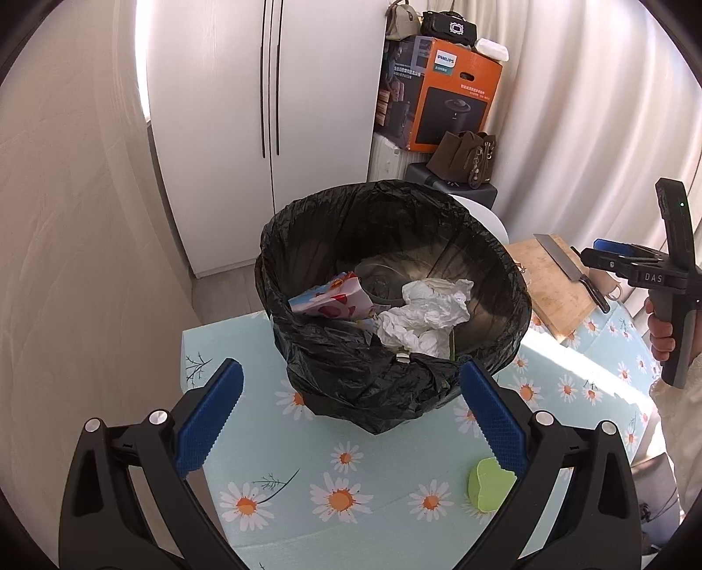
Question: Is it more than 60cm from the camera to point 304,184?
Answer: yes

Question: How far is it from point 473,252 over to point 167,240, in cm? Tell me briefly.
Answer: It comes to 113.7cm.

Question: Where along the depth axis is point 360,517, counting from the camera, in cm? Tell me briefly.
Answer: Roughly 21.3cm from the viewpoint.

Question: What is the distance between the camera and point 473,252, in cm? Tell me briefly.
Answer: Roughly 28.9cm from the viewpoint.

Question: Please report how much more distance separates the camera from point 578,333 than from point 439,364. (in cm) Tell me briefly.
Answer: Approximately 26.2cm.

